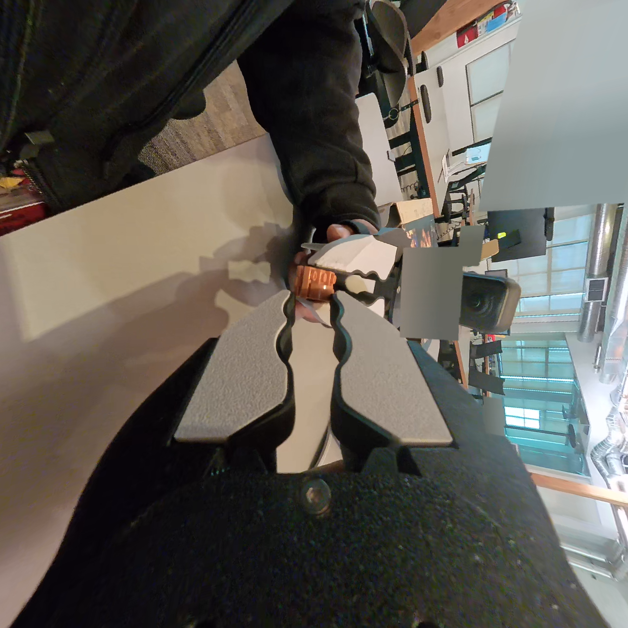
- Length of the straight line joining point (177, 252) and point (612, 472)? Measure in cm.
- 753.8cm
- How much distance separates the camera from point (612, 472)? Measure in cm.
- 465.5cm
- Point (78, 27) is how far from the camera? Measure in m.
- 0.083m
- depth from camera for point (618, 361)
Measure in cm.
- 481.4cm
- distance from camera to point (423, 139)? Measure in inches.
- 58.9in
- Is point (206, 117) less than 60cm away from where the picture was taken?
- nope
